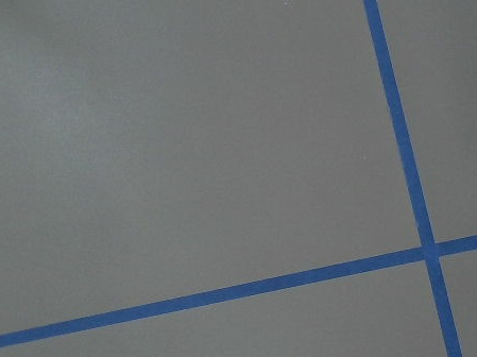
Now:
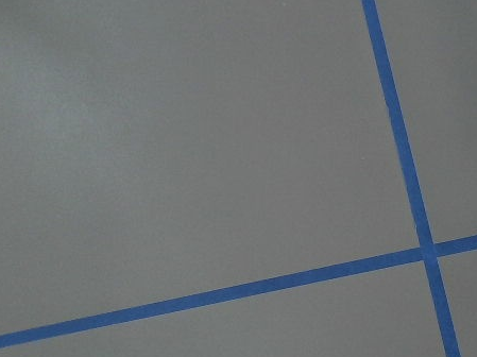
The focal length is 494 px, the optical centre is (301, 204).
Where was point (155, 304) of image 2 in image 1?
[156, 303]
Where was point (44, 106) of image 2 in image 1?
[44, 106]
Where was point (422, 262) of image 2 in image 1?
[423, 262]
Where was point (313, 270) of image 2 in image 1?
[314, 269]
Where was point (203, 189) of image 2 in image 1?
[204, 189]
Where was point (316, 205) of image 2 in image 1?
[317, 204]
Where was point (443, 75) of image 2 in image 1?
[444, 75]
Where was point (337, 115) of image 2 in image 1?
[338, 114]
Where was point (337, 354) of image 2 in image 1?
[338, 354]
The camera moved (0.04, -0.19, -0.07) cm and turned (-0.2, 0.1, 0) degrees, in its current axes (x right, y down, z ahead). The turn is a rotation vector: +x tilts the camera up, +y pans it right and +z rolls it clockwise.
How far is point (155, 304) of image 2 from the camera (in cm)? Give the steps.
Same point in image 1: (156, 303)
Lens distortion: small
With the camera's turn undone = (156, 303) rotated by (0.2, -0.1, 0) degrees = (155, 301)
Disparity in y = 301 − 304 = -3 px, too small to triangulate
Estimated depth ≈ 38.5 cm
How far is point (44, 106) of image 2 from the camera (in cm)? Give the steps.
Same point in image 1: (44, 106)
Lens distortion: small
With the camera's turn undone = (44, 106) rotated by (0.2, -0.1, 0) degrees = (43, 104)
Disparity in y = 104 − 106 = -2 px, too small to triangulate
Estimated depth ≈ 41.0 cm
